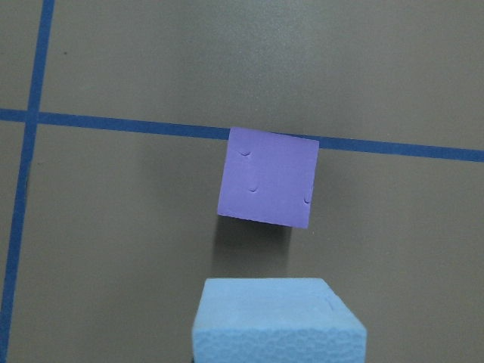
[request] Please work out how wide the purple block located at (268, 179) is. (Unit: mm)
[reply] approximately 60 mm
